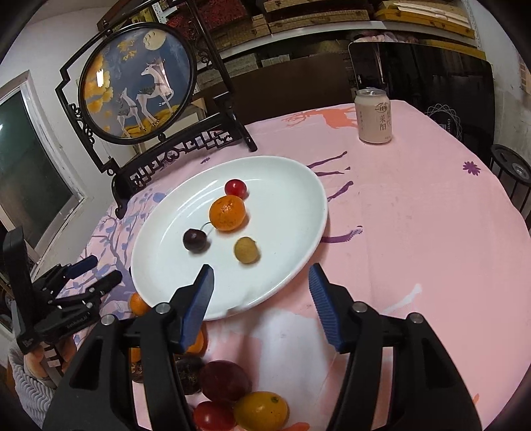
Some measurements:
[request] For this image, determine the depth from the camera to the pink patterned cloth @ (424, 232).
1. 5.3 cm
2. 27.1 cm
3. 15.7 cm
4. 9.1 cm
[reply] 3
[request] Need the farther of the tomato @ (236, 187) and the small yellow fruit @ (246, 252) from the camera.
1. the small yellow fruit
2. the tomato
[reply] 2
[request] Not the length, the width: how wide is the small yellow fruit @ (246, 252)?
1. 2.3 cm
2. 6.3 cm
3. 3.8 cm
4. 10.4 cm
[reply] 1
